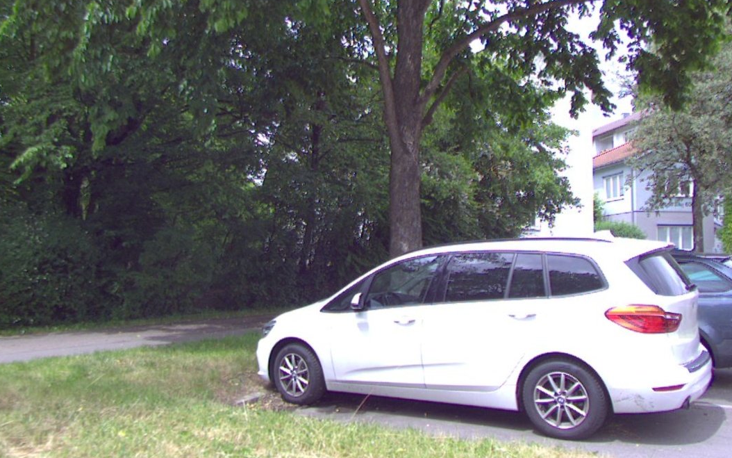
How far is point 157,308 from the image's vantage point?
1522 cm

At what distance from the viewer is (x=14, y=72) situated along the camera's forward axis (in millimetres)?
12891

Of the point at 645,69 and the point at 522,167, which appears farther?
the point at 522,167

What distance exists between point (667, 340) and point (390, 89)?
258 inches

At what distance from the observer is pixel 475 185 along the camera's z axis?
20734mm

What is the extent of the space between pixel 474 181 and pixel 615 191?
29407mm

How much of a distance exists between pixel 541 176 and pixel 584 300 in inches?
657

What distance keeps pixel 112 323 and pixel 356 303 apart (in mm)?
7855

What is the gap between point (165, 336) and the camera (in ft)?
36.3

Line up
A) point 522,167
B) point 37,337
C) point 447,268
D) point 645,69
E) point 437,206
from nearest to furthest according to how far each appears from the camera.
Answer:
point 447,268 < point 37,337 < point 645,69 < point 437,206 < point 522,167

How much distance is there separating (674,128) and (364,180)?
10.5m

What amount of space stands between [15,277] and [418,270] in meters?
8.23

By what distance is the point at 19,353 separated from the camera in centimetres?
926

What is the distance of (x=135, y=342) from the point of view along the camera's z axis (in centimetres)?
962

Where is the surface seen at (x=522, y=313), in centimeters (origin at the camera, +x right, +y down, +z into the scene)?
(131, 69, 597)

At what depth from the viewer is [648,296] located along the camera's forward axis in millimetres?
5568

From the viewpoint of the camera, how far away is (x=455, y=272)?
21.5 ft

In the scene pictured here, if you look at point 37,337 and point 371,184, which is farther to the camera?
point 371,184

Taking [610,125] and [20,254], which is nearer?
[20,254]

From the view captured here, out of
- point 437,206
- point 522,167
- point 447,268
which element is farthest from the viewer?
point 522,167

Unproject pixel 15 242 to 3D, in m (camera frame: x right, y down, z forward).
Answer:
(-6.59, 0.25, 12.37)

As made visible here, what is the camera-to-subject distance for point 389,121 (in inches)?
443

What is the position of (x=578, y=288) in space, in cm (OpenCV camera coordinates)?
(173, 47, 585)
